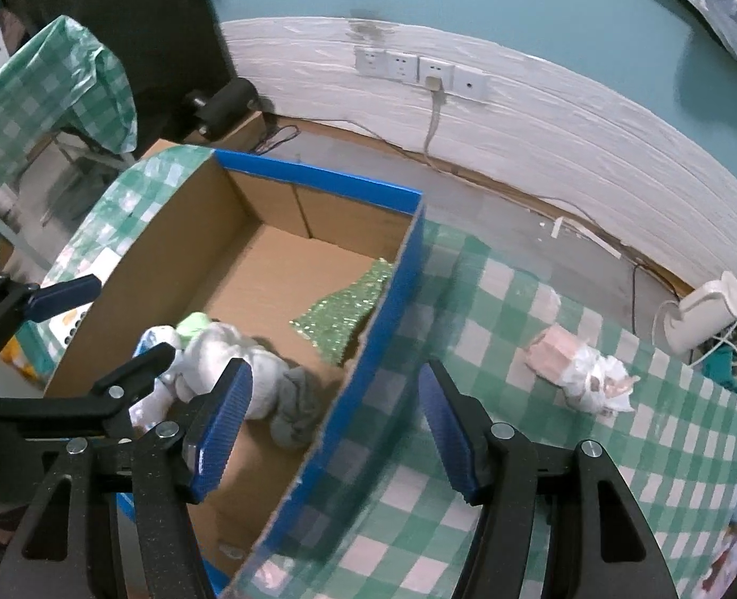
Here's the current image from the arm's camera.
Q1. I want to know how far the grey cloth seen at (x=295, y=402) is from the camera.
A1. 23.5cm

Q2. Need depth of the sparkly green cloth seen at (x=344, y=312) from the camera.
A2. 27.5cm

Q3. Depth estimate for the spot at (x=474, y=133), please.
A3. 72.6cm

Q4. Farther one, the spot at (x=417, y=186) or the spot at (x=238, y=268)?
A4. the spot at (x=417, y=186)

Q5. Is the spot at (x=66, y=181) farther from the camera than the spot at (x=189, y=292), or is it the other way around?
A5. the spot at (x=66, y=181)

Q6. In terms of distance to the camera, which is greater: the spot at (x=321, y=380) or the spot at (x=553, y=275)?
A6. the spot at (x=553, y=275)

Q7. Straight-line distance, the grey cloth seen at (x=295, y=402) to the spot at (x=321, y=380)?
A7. 5.5cm

